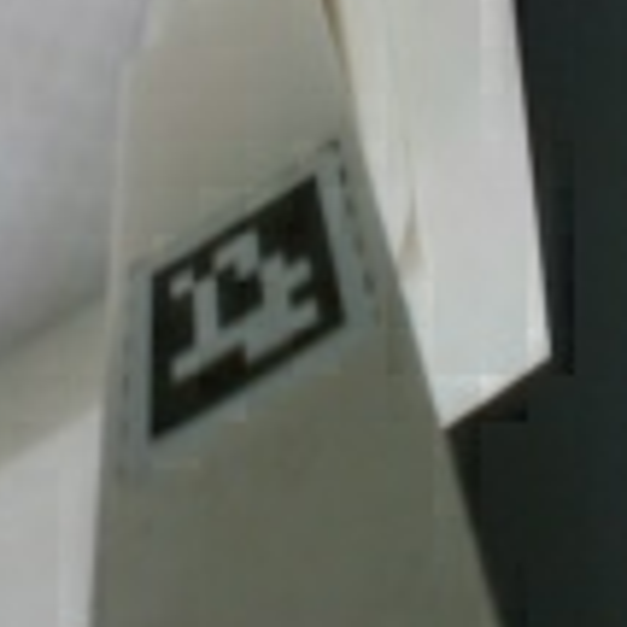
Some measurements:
From the lens, point (401, 67) is about 6.2 inches away.
From the lens, point (612, 149) is about 8.0 inches away.
From the lens, point (553, 325) is about 8.4 inches away.
From the lens, point (506, 90) is about 6.4 inches away.
